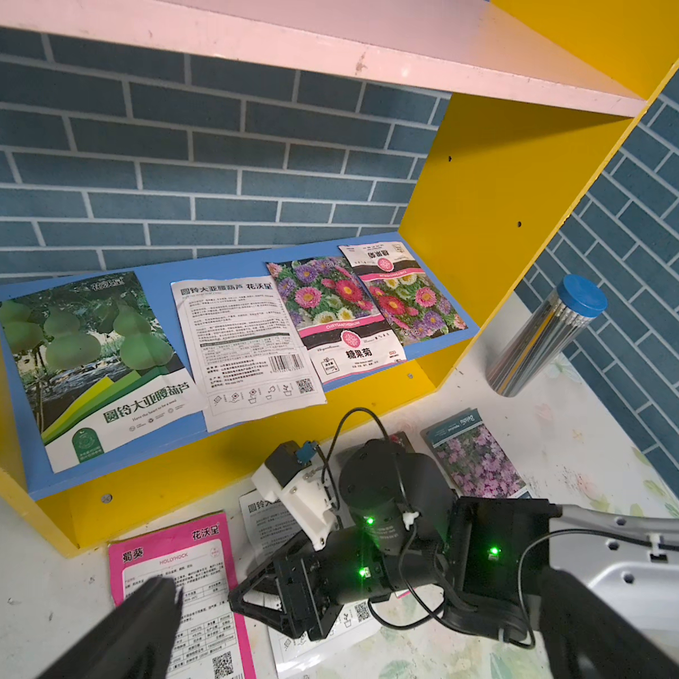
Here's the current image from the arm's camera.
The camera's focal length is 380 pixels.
Relative to the gripper, how far over to the left or right is the green gourd bag near (89, 353)?

My estimate is 22.6 centimeters to the left.

How far is the green gourd bag near (89, 353) in front of your fingers, counting only the direction they point?

Something like 22.8 centimeters.

